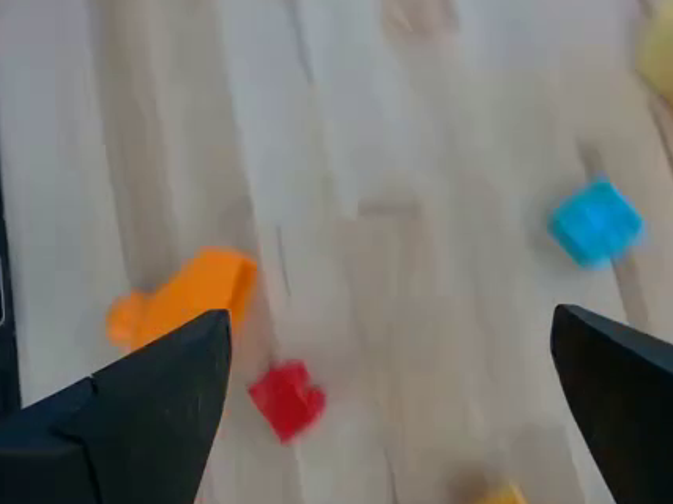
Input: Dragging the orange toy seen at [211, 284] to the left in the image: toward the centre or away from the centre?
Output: Away from the centre
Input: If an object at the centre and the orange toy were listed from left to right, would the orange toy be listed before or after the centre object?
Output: Before
